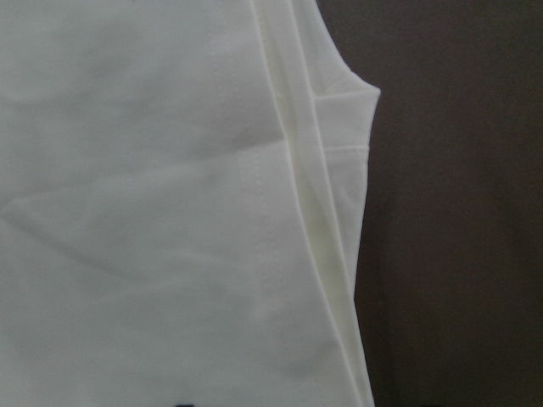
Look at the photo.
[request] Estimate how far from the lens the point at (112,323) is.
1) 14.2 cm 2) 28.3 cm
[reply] 1) 14.2 cm
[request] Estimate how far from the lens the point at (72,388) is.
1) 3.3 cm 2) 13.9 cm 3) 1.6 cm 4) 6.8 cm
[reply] 2) 13.9 cm
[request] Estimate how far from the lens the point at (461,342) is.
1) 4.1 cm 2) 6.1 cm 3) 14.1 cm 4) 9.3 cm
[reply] 3) 14.1 cm
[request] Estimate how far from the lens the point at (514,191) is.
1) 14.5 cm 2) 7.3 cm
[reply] 1) 14.5 cm
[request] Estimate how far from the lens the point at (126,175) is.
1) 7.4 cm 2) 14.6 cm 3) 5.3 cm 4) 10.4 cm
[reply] 2) 14.6 cm
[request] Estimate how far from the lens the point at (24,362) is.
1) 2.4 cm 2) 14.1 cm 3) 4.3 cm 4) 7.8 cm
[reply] 2) 14.1 cm
